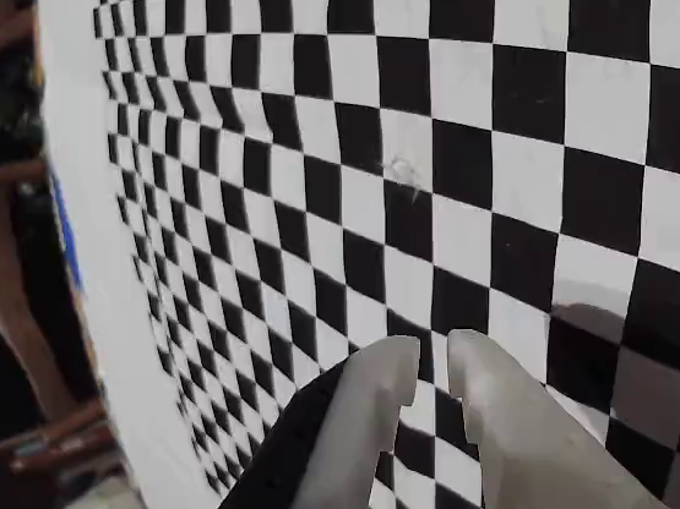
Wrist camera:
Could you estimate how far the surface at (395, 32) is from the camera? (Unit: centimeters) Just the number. 16.4
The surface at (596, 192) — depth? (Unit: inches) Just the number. 5.2
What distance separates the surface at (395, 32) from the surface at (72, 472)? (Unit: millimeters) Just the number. 1444
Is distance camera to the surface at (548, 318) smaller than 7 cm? no
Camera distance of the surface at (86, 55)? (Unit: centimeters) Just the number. 38.9
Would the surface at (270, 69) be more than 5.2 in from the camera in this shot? yes
